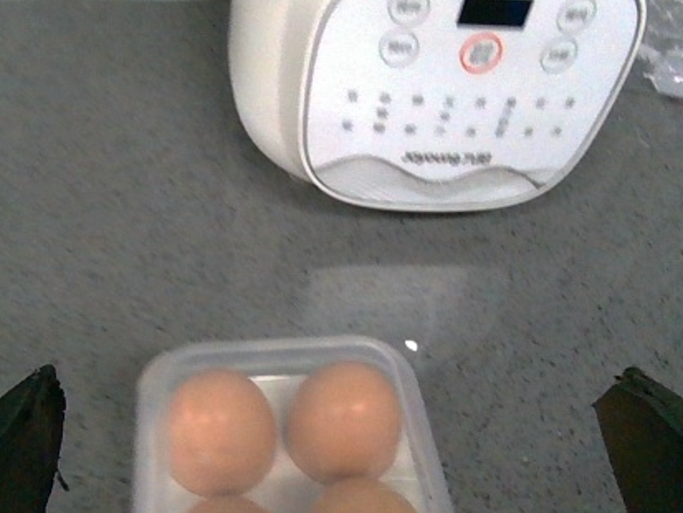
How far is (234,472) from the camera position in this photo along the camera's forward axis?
20.7 cm

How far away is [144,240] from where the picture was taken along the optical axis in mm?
339

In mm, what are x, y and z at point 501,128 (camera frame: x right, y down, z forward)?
(76, -61, 325)

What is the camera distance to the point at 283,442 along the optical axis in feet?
0.752

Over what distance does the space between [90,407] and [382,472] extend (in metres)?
0.131

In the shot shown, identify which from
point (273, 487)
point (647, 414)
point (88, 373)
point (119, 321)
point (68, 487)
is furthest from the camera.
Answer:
point (119, 321)

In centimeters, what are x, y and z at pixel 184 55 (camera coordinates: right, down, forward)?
(-11.4, -14.6, 46.9)

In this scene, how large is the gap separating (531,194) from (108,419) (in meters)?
0.242

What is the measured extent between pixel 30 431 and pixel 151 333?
0.224 metres

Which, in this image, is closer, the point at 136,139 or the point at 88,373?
the point at 88,373

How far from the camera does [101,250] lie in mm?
331

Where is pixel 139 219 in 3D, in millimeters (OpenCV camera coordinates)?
(-110, -20, 350)

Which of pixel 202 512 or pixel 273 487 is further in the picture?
pixel 273 487

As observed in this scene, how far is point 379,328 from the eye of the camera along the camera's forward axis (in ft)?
1.063

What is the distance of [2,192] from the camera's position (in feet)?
1.148

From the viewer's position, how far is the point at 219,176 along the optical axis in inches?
15.07

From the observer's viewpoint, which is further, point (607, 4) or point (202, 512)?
point (607, 4)

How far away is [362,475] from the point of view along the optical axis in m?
0.217

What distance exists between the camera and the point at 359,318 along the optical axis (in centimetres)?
32.7

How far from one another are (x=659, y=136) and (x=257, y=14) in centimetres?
31.1

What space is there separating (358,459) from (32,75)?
356 millimetres

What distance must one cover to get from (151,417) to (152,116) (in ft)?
0.833

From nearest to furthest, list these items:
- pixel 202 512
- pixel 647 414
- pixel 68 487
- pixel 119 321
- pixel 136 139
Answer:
1. pixel 647 414
2. pixel 202 512
3. pixel 68 487
4. pixel 119 321
5. pixel 136 139
